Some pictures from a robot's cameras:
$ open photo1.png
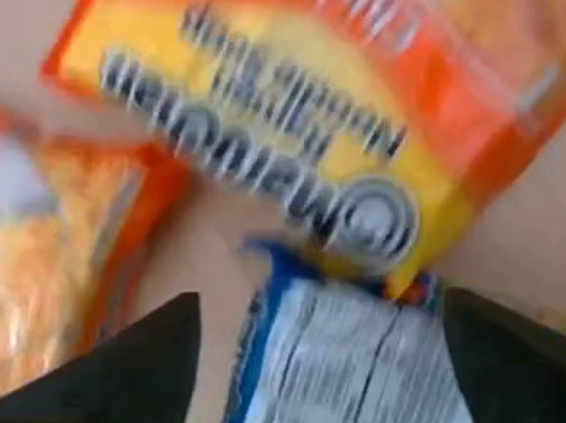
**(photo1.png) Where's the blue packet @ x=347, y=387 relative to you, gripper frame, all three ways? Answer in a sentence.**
It's 0.3 inches right, 0.9 inches down and 0.1 inches forward.

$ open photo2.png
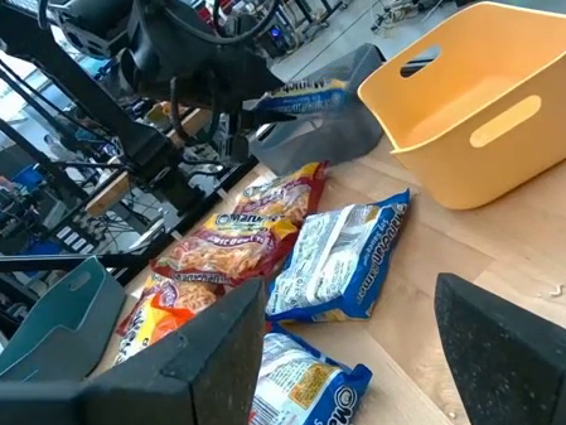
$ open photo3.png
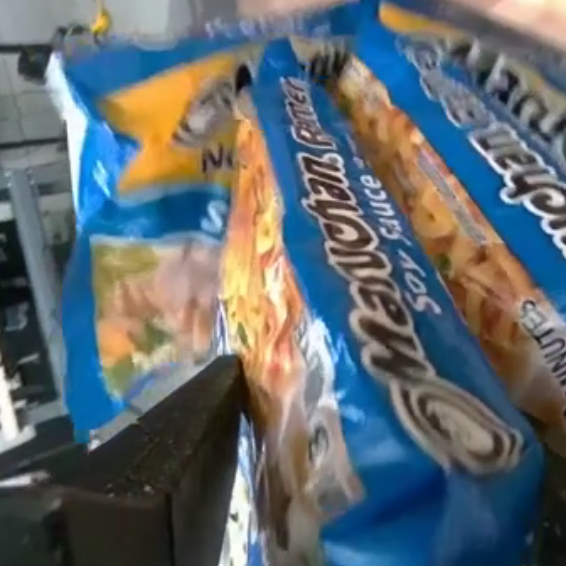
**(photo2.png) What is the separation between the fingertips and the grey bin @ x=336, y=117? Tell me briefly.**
Looks like 15.8 inches.

